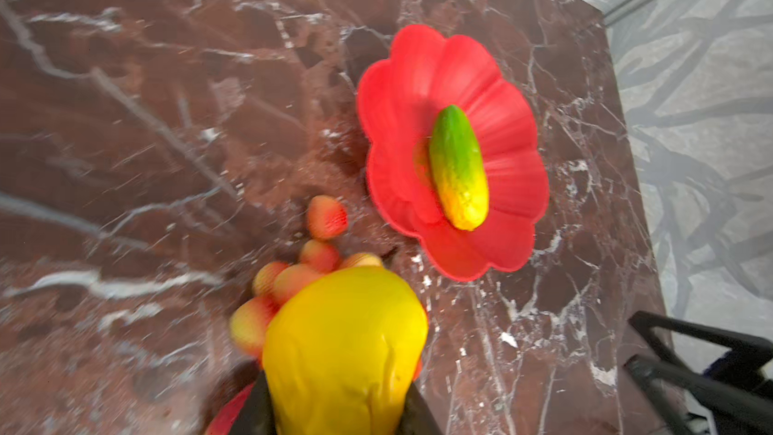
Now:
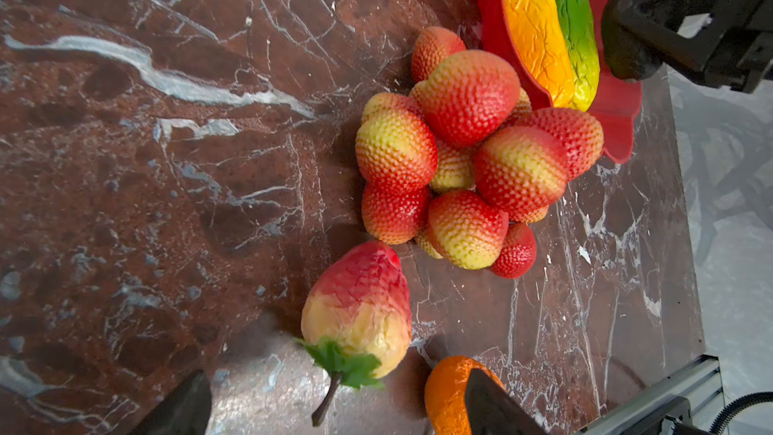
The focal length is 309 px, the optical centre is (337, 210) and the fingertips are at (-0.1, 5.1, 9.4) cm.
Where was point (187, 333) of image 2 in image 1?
out of view
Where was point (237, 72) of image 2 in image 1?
[160, 267]
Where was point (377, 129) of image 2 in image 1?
[235, 324]
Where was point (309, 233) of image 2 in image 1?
[216, 375]
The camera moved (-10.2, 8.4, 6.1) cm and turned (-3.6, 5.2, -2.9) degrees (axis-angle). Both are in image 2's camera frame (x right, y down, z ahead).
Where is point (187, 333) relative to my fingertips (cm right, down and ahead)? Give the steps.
In image 1: out of view, so can't triangulate
Depth ~ 13.5 cm
Right of the camera ~ -6.5 cm
Down from the camera ~ 5.0 cm
From the fingertips = (right, down, depth) - fingertips = (-6.5, 5.0, 13.5) - (-0.1, 5.1, 9.4) = (-6.4, -0.1, 4.1) cm
Between the fingers? no
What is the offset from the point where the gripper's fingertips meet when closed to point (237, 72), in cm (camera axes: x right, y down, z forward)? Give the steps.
In image 1: (160, 267)
Lens distortion: small, but non-square pixels can throw off triangulation
Depth ~ 15.8 cm
Right of the camera ~ -5.1 cm
Down from the camera ~ -6.6 cm
From the fingertips = (right, down, depth) - fingertips = (-5.1, -6.6, 15.8) - (-0.1, 5.1, 9.4) = (-5.0, -11.7, 6.4) cm
Between the fingers? no
